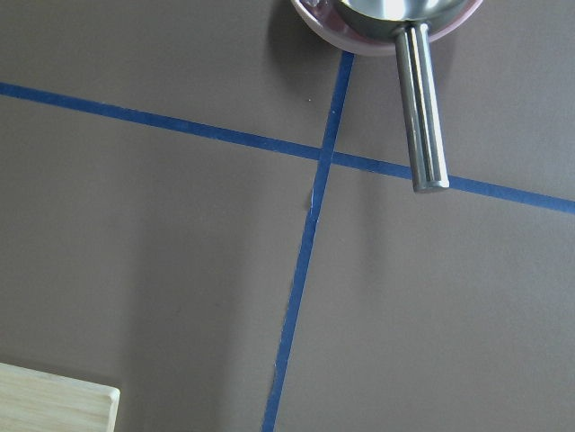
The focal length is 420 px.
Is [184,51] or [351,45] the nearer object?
[351,45]

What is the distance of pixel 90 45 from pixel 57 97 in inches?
1.99

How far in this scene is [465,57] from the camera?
1.103ft

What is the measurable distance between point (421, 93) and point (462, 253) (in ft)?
0.533

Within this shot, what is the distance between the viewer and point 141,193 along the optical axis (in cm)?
34.4

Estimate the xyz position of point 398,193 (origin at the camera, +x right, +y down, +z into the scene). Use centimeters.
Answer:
(9.0, -1.7, 34.1)

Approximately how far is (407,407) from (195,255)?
0.217 m

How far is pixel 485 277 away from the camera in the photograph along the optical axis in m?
0.341

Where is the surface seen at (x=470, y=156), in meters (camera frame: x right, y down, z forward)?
(0.148, -0.048, 0.339)

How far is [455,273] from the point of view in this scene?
13.45 inches

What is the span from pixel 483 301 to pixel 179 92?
0.303 meters

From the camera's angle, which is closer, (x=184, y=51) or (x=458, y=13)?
(x=458, y=13)

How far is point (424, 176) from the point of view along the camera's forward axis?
0.743 ft

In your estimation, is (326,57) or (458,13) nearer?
(458,13)

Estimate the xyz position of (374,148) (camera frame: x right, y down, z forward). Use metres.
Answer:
(0.070, -0.054, 0.340)

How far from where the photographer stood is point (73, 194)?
34.5 cm

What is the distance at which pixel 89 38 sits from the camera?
1.120 feet

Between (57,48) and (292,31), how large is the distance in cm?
19.5

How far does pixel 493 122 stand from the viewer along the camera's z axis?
0.337 m

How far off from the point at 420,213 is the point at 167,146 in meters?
0.216

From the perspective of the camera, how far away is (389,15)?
254 mm
